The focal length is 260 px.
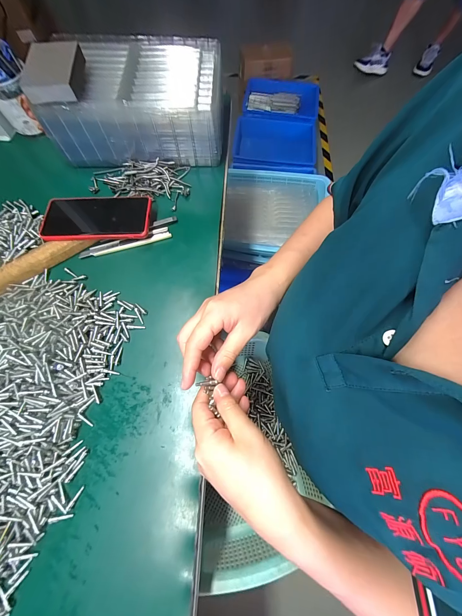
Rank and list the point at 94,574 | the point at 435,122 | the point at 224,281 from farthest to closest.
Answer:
1. the point at 224,281
2. the point at 94,574
3. the point at 435,122

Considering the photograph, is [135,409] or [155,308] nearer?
[135,409]

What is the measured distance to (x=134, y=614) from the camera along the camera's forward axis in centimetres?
24.4

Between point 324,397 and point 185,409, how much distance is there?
0.184 m

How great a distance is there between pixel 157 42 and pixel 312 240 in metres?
0.416

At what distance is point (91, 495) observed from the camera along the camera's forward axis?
0.927 ft

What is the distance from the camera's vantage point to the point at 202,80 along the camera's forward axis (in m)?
0.394

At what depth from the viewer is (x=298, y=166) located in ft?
3.888

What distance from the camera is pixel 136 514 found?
27.4cm

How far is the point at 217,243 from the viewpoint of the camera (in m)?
0.401

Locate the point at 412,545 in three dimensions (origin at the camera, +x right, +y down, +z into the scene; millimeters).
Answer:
(112, 147, 158)

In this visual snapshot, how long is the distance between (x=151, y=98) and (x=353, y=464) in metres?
0.502

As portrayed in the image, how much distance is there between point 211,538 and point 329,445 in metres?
0.294

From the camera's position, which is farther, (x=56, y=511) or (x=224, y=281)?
(x=224, y=281)

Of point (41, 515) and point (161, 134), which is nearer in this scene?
point (41, 515)

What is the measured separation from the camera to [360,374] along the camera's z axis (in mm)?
177

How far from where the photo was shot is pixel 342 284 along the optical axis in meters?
0.201

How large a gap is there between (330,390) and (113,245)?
0.367 meters

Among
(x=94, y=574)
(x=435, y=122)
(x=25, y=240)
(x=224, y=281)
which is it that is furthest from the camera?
(x=224, y=281)

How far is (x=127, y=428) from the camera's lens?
0.308 metres

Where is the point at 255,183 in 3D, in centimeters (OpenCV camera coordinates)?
(7.5, -39.1, 80.1)

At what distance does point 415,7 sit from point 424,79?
1.347ft

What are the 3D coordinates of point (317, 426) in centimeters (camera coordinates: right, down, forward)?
(6.6, 9.1, 19.6)
